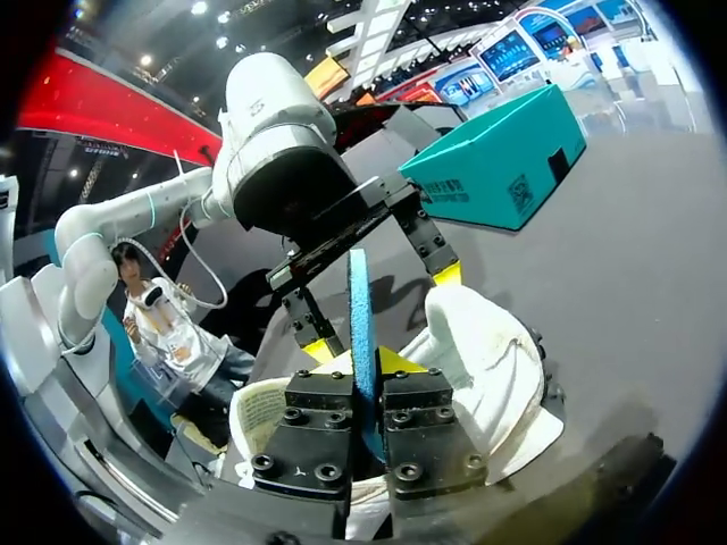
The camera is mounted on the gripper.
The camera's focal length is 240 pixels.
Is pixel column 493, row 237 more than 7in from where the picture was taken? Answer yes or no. yes
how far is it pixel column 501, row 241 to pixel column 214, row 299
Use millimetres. Straight line: 2945mm.
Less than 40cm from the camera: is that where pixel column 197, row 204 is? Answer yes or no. no
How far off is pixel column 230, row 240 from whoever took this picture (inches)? Its depth is about 93.5in.
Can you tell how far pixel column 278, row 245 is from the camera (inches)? Roughly 96.9in.
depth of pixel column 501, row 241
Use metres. 0.301m or so.
